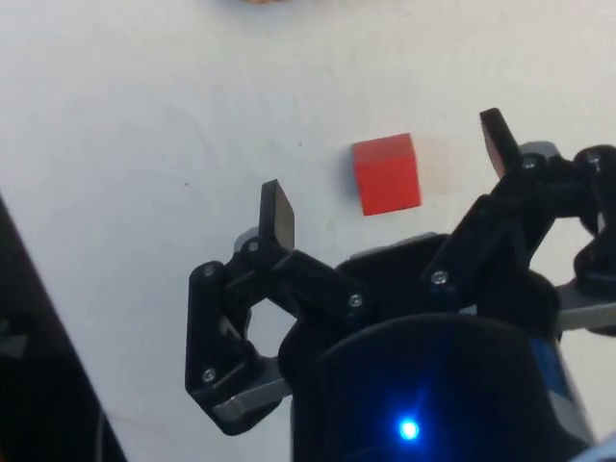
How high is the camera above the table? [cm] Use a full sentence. The lens's height over the table is 48.8 cm.
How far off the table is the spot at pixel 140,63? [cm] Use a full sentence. The spot at pixel 140,63 is 0.0 cm above the table.
